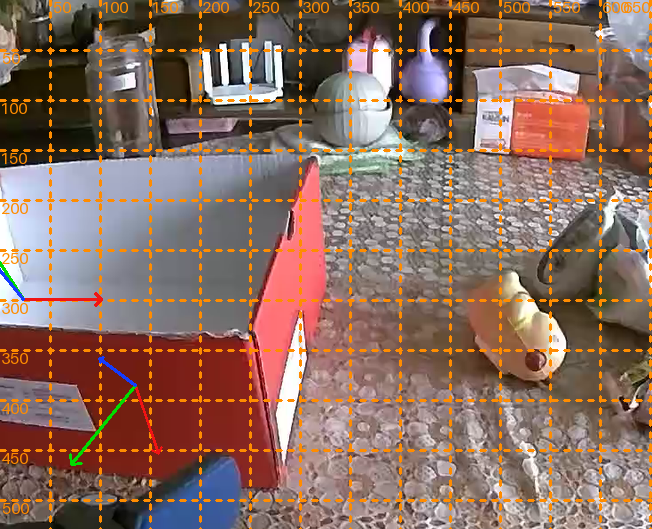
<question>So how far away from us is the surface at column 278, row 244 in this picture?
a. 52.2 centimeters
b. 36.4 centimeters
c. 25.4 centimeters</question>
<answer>b</answer>
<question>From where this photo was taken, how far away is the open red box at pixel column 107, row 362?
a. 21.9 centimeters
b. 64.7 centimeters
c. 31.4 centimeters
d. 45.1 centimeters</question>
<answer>c</answer>
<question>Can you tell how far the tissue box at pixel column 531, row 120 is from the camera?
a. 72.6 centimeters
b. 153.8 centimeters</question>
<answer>a</answer>
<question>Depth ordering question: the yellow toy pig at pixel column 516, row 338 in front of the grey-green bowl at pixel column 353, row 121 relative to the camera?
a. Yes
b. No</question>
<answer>a</answer>
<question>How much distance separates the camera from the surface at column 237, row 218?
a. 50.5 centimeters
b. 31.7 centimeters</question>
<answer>a</answer>
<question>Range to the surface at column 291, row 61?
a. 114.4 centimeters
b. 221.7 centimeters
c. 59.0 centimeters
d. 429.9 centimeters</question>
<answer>b</answer>
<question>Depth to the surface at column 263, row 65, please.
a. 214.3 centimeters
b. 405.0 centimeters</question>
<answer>a</answer>
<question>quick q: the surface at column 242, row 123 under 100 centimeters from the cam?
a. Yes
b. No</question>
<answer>b</answer>
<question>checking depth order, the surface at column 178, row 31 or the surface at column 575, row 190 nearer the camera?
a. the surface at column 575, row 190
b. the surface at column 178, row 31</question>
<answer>a</answer>
